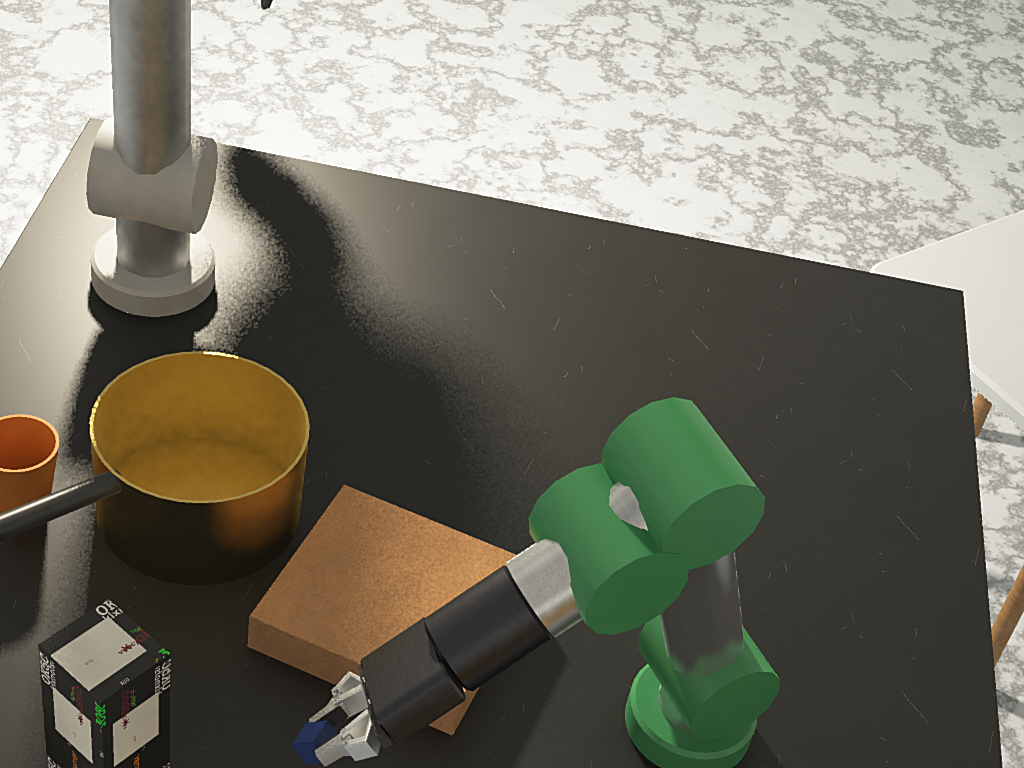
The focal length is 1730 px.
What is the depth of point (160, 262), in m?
1.851
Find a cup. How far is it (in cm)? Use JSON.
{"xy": [25, 453], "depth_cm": 165.0}
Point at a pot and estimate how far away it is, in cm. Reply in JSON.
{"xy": [190, 454], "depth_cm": 172.2}
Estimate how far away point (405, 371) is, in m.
1.860
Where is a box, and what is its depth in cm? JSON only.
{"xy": [366, 587], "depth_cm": 157.5}
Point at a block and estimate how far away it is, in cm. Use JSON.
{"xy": [312, 740], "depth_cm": 129.7}
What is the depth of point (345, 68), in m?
3.372
